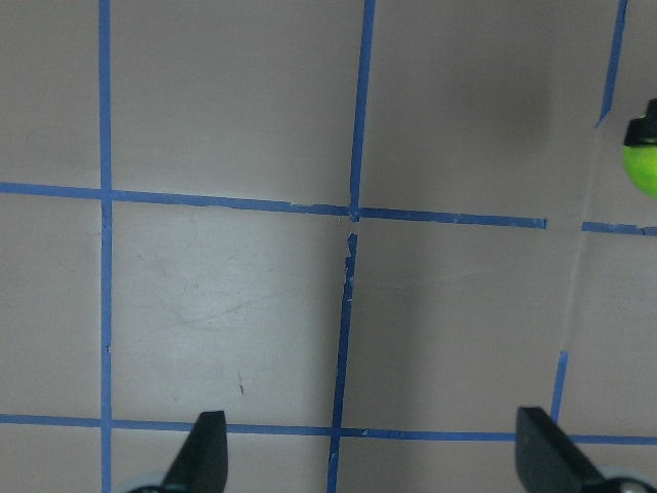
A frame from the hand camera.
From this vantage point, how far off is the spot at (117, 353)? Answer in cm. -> 48.6 cm
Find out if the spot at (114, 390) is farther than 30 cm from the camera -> yes
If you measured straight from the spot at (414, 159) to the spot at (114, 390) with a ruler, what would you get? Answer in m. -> 0.387 m
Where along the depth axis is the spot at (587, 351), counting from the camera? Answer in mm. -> 516 mm
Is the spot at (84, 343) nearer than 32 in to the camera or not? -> yes
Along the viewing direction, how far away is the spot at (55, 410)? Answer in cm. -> 49.3 cm
